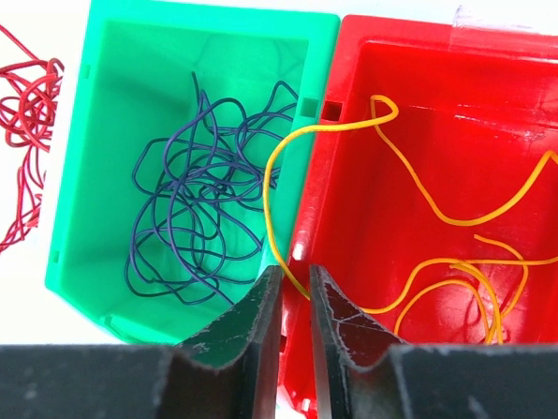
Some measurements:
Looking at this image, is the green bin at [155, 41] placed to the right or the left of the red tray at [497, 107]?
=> left
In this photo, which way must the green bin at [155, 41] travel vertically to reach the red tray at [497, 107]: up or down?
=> down
